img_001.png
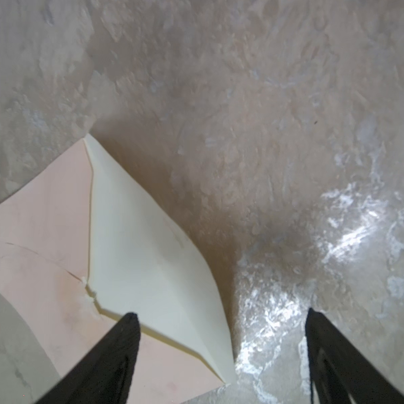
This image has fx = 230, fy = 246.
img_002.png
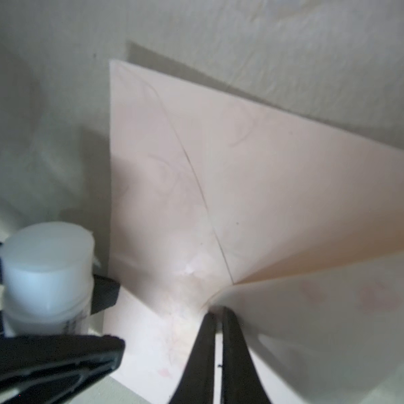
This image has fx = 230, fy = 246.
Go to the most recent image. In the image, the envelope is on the right.
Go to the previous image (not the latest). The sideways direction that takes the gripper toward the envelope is left.
